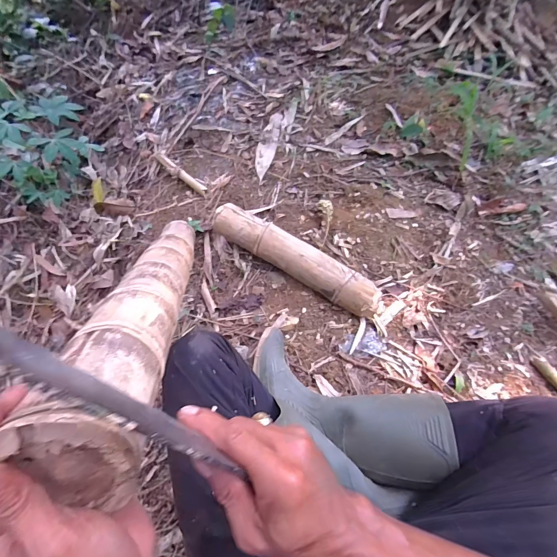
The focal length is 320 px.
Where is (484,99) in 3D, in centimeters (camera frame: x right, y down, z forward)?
(76.4, -66.5, 120.5)

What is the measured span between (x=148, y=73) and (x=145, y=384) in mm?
1593

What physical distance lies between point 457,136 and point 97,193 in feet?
3.996

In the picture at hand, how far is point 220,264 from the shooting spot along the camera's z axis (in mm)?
845

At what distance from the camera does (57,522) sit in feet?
0.546

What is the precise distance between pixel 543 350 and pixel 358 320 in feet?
1.320

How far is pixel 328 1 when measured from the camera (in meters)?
1.659

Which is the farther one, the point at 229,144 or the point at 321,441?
the point at 229,144

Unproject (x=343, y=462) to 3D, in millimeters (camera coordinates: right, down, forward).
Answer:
(98, 281, 496)

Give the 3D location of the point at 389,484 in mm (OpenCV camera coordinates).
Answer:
(166, 309, 487)

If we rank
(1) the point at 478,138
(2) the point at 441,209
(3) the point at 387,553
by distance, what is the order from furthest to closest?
(1) the point at 478,138, (2) the point at 441,209, (3) the point at 387,553

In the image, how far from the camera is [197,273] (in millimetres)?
845

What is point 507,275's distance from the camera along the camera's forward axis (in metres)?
0.815

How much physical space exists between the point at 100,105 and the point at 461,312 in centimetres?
148.1

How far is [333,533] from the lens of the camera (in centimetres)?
20.4

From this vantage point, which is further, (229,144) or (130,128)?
(130,128)

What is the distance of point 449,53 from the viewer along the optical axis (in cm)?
139.6

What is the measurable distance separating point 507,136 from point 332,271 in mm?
878

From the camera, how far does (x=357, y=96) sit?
1.201 metres

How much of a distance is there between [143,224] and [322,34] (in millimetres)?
1268

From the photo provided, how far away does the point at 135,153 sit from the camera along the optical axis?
3.849 feet

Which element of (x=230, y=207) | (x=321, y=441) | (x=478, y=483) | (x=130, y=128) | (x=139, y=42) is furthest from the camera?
(x=139, y=42)

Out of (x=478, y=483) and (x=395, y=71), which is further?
(x=395, y=71)
